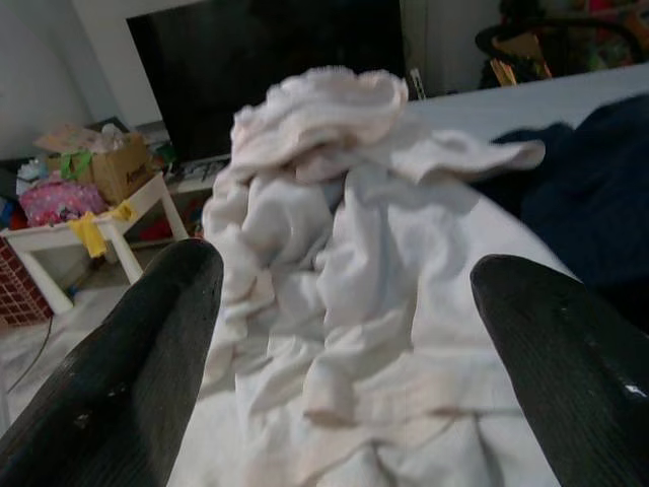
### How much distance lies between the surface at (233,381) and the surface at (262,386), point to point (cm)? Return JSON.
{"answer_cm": 1.7}

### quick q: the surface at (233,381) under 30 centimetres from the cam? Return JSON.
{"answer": true}

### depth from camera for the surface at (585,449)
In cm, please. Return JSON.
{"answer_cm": 6.4}

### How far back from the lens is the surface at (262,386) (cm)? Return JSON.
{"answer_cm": 19.9}

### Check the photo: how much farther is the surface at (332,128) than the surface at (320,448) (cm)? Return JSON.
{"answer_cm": 5.9}

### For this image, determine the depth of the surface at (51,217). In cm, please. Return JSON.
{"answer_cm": 145.5}

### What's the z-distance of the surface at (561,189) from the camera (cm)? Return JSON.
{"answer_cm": 20.0}

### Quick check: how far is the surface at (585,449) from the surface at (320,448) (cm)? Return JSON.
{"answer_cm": 12.2}

